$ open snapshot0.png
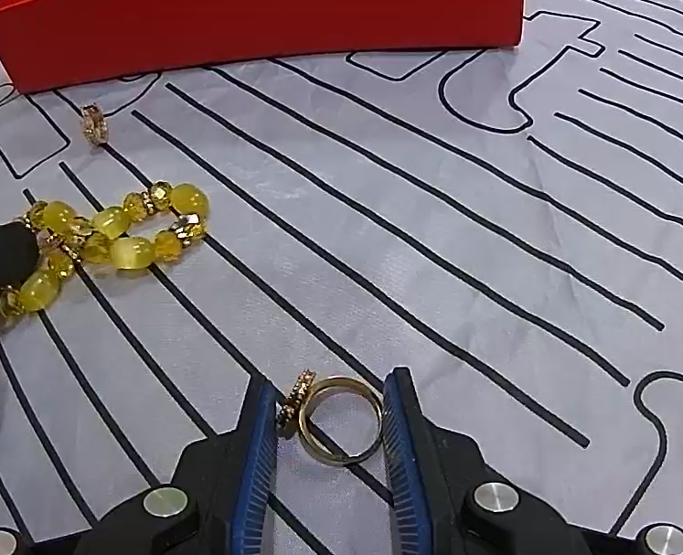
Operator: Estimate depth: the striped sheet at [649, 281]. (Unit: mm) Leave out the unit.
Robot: 135
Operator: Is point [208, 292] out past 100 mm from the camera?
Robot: yep
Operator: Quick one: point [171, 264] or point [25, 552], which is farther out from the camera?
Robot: point [171, 264]
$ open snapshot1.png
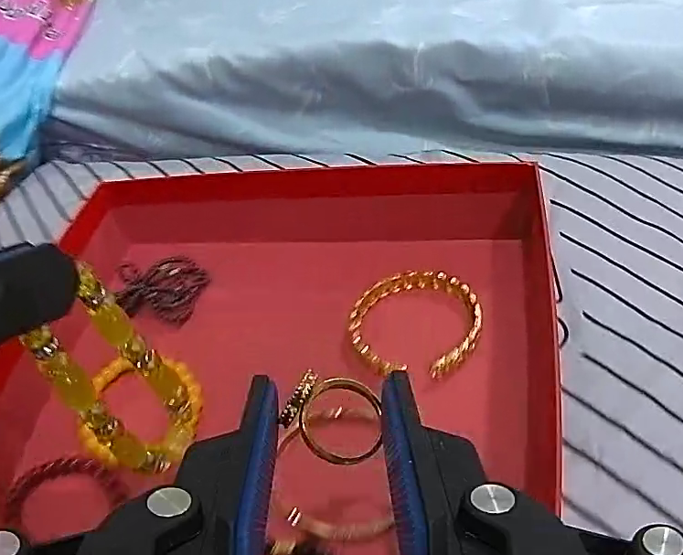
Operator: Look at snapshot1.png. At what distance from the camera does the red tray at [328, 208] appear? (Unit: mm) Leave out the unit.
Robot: 285
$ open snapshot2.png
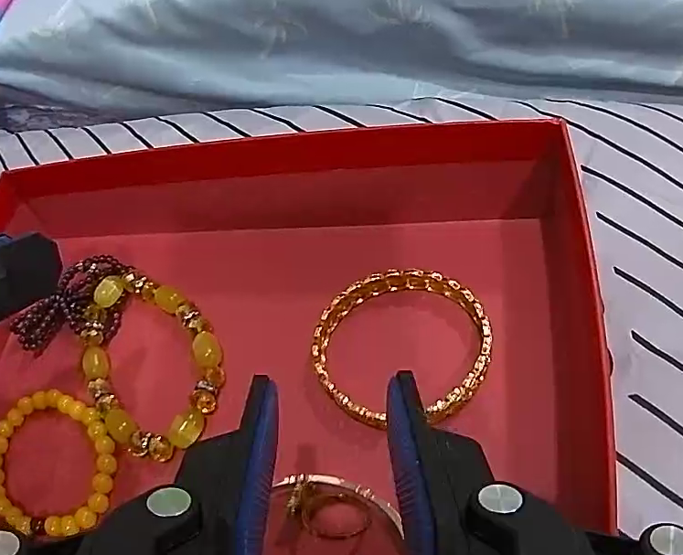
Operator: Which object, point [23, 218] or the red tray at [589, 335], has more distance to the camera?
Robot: point [23, 218]
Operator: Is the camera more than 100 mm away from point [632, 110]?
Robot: yep
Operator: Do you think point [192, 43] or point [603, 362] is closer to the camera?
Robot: point [603, 362]
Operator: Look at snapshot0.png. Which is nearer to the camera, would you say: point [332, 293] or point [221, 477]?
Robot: point [221, 477]
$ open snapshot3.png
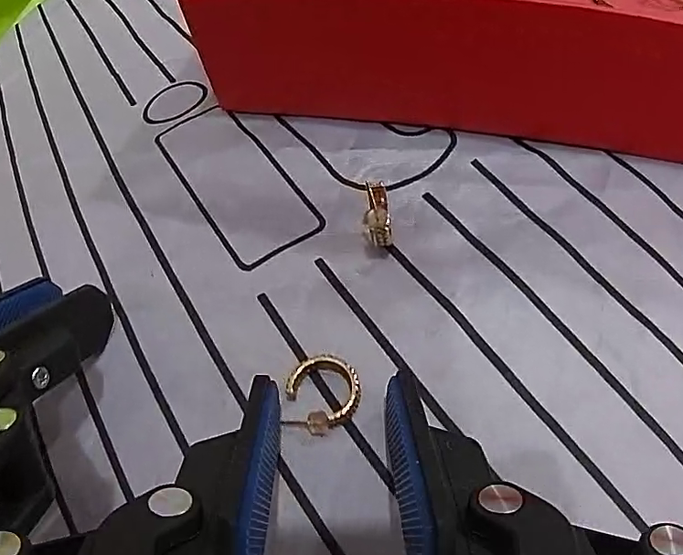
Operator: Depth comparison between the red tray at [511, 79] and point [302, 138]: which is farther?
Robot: point [302, 138]
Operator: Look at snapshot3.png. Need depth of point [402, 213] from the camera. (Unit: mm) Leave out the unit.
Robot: 160
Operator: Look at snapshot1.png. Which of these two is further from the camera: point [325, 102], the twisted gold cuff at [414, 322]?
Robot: point [325, 102]
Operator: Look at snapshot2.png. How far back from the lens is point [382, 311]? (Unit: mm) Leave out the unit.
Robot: 198
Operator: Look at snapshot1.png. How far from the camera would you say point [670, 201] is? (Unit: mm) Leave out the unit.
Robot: 273
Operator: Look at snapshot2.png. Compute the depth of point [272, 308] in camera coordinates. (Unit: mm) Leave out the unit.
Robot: 209
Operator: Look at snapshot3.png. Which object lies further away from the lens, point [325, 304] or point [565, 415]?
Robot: point [325, 304]
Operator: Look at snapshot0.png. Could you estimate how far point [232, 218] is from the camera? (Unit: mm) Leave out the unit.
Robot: 172
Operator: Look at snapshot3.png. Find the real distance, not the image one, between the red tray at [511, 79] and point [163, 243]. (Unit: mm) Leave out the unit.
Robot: 113
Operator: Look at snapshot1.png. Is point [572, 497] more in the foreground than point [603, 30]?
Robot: yep
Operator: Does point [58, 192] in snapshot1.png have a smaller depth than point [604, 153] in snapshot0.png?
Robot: nope
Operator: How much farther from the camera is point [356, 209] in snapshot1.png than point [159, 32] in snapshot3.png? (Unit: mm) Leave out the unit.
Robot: 40
